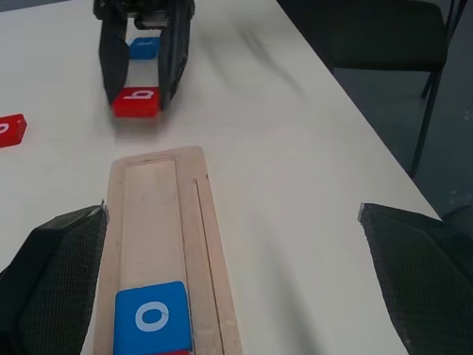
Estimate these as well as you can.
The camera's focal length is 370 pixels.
What width must the gripper clear to close on the blue tile at <151, 313>? Answer in m.
0.030 m
What depth does the camera see the blue tile at <151, 313> at? Answer in m.
0.154 m
